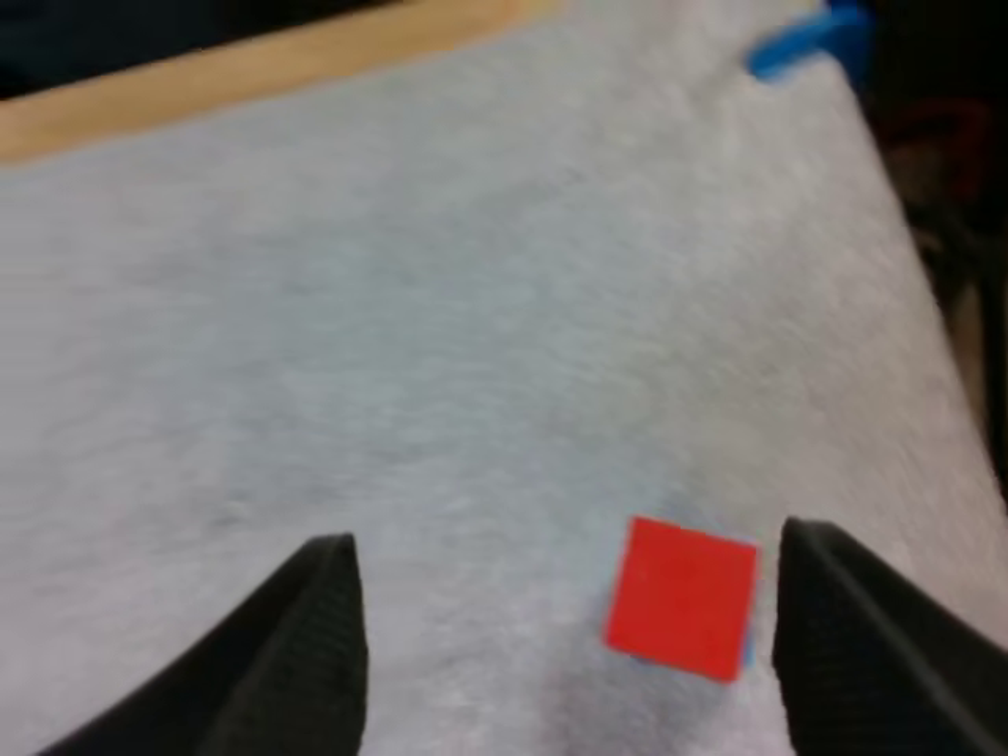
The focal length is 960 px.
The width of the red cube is 3.9 cm.
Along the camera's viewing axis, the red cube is 28.1 cm out.
